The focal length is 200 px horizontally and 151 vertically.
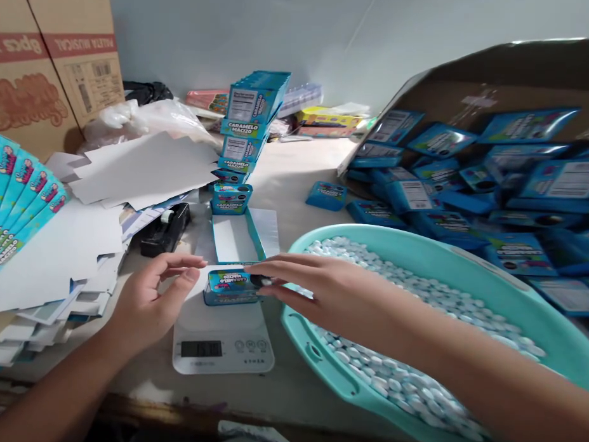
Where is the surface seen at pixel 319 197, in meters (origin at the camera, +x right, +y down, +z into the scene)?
(0.056, -0.077, 0.599)

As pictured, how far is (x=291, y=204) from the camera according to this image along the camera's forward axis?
0.581 meters

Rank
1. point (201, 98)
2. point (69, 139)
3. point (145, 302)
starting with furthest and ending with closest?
point (201, 98), point (69, 139), point (145, 302)

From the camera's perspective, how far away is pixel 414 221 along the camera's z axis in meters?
0.599

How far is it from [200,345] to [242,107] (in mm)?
494

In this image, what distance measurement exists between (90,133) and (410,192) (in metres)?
0.773

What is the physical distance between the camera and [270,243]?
0.450 metres

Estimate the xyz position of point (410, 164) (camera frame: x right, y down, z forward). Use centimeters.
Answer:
(28.6, -20.7, 76.5)

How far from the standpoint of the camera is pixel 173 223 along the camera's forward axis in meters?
0.322

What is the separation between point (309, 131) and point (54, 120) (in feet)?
2.849

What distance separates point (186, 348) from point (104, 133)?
2.117 ft

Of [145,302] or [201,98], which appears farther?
[201,98]

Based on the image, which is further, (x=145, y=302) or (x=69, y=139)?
(x=69, y=139)

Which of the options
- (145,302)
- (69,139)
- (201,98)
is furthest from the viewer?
(201,98)

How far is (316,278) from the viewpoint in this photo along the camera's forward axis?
176mm

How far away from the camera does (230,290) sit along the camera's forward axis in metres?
0.221

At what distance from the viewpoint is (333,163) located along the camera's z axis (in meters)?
0.847

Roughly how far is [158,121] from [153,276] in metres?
0.524

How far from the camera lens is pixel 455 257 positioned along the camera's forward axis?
43.0 centimetres

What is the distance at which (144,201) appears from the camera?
0.312 metres

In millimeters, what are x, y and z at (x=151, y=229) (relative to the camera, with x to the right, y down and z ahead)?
(-246, 22, 310)

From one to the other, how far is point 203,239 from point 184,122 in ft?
1.431
